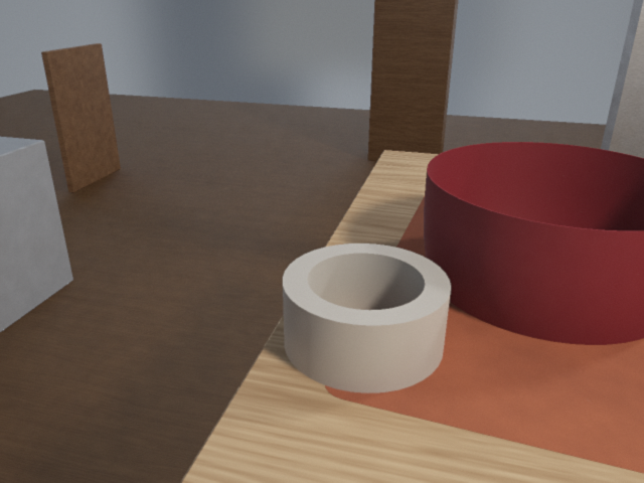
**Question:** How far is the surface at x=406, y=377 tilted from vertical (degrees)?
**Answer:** 0°

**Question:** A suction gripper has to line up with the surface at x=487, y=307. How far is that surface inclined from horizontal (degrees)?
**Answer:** 79°

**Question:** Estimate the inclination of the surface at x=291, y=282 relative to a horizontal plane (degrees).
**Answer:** 0°

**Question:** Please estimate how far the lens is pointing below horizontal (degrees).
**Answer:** 25°

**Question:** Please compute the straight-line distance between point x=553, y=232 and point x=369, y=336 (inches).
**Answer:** 5.2 inches

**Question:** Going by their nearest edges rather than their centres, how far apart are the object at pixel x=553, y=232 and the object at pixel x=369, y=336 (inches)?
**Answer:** 1.0 inches

